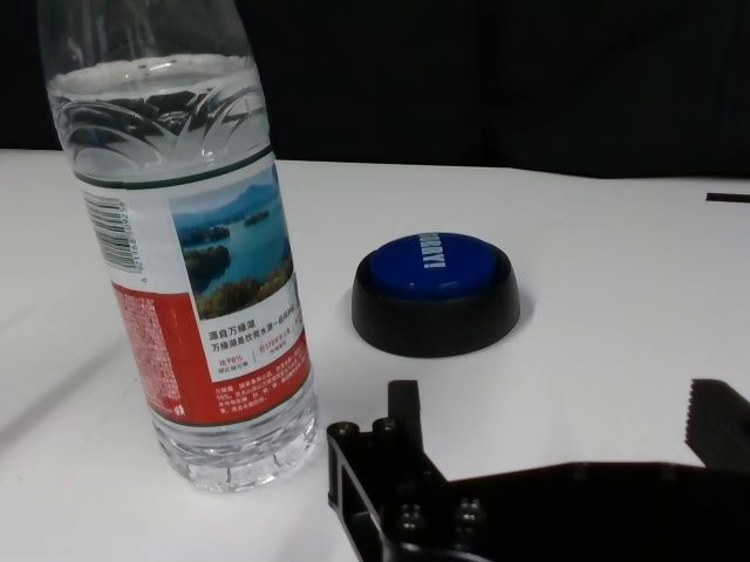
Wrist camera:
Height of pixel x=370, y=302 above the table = 2.3 cm.
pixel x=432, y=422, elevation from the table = 0.0 cm.
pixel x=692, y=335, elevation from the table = 0.0 cm.
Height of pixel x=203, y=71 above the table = 15.3 cm.
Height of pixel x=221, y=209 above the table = 11.4 cm.
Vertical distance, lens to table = 18.7 cm.
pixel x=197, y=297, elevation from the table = 8.7 cm.
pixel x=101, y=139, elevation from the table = 14.0 cm.
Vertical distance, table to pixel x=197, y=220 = 11.3 cm.
